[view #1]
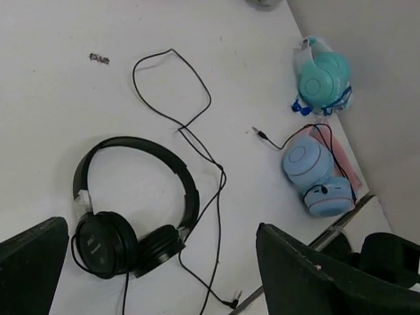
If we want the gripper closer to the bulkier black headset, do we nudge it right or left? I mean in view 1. Left.
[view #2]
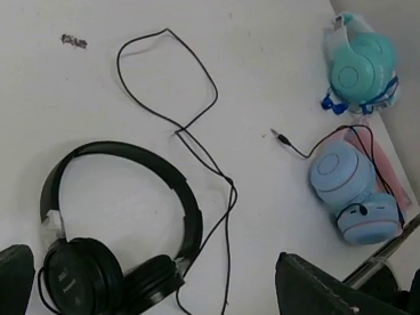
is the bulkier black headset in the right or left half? Left.
